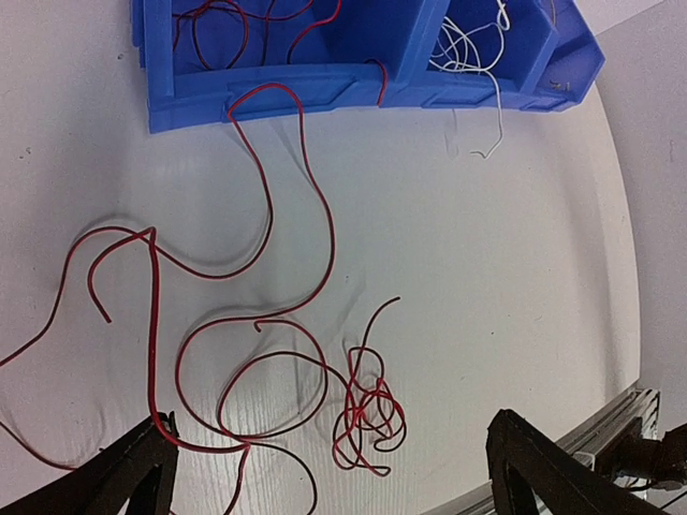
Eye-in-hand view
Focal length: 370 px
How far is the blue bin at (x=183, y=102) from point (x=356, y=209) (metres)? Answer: Estimated: 0.135 m.
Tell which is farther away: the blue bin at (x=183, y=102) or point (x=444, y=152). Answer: Point (x=444, y=152), by depth.
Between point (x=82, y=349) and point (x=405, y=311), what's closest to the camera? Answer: Point (x=82, y=349) sits closer.
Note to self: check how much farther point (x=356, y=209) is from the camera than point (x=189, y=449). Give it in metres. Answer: 0.074 m behind.
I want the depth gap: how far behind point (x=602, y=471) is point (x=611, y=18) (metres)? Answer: Approximately 0.164 m.
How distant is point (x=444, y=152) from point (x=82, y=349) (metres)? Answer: Straight line: 0.300 m.
